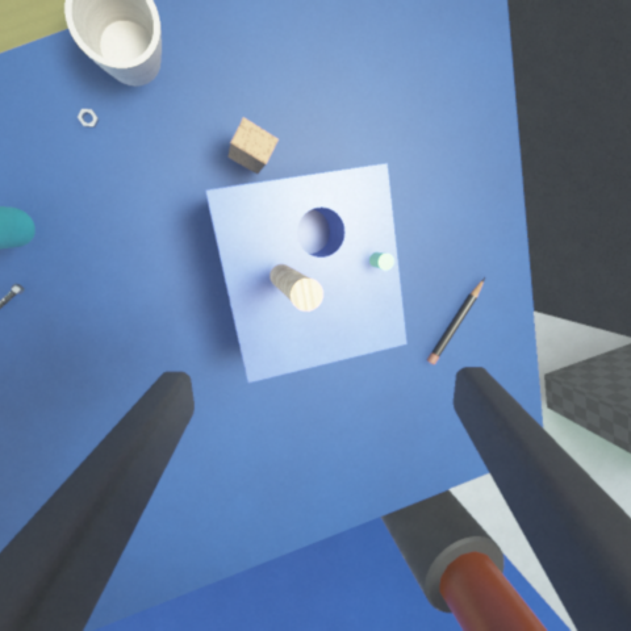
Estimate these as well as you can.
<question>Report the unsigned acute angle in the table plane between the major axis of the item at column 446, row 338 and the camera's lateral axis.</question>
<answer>About 57°.</answer>
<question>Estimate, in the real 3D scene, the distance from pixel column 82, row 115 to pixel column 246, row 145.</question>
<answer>About 11 centimetres.</answer>
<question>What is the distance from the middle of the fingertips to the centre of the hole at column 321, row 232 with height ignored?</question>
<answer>About 5 centimetres.</answer>
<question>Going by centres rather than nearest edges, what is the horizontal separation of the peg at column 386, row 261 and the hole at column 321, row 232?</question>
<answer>About 4 centimetres.</answer>
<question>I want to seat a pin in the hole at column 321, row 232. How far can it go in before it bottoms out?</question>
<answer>About 3 centimetres.</answer>
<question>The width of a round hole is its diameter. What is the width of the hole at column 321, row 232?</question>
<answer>About 3 centimetres.</answer>
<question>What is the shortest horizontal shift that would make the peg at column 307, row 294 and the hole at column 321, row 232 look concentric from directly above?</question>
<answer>About 3 centimetres.</answer>
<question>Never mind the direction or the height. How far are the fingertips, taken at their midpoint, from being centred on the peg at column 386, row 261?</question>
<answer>About 7 centimetres.</answer>
